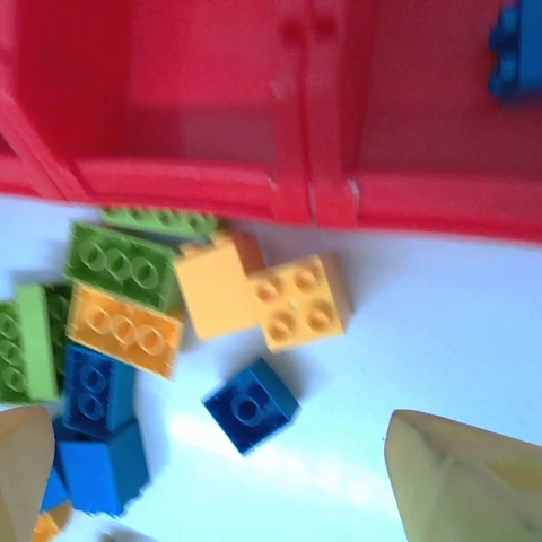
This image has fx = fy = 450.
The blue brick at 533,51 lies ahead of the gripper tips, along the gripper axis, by 0.099 m.
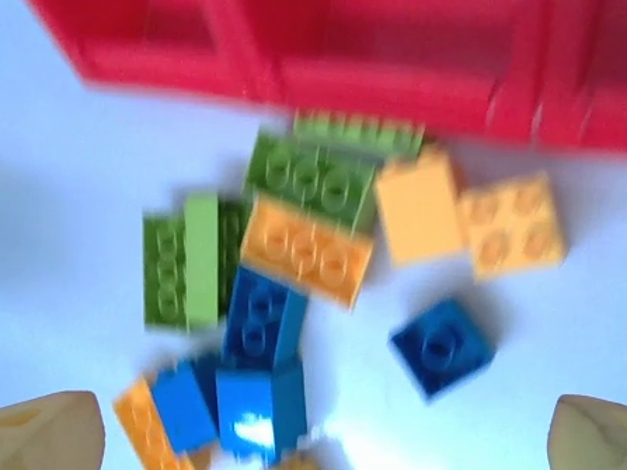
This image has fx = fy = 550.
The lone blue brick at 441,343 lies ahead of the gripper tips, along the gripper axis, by 0.115 m.
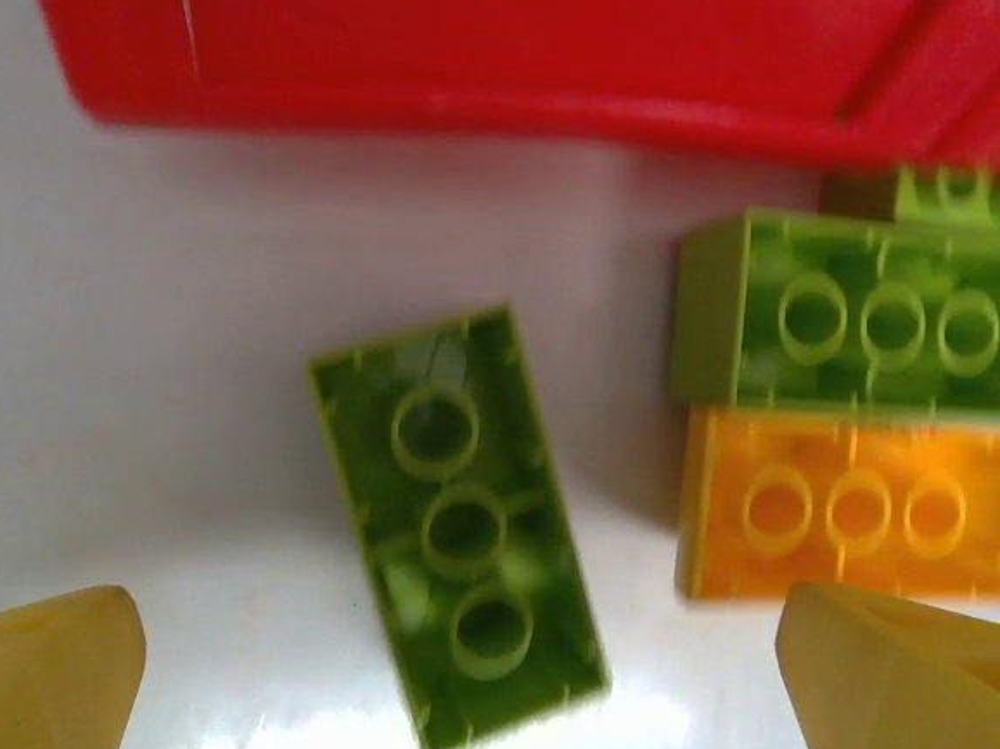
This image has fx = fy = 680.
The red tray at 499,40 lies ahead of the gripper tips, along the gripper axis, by 0.024 m.
